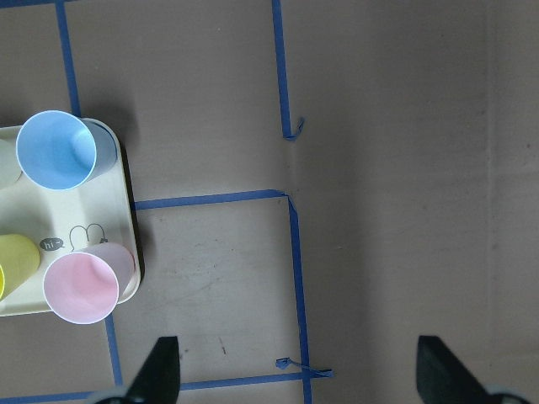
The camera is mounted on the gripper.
How far do the arm's fingertips sit from the paper cup at (x=10, y=172), in inches?
Answer: 15.9
The pale blue cup at (x=64, y=151): how far above or below the gripper axis, as the wrist camera sees it, in inches?
Answer: up 3.3
Project the fingertip-to-pink cup at (x=85, y=282) vector onto the approach axis: how long is it, in inches?
Answer: 11.0
how far ahead along the gripper direction is the pale blue cup at (x=64, y=151)
Answer in inches.
Answer: 11.3
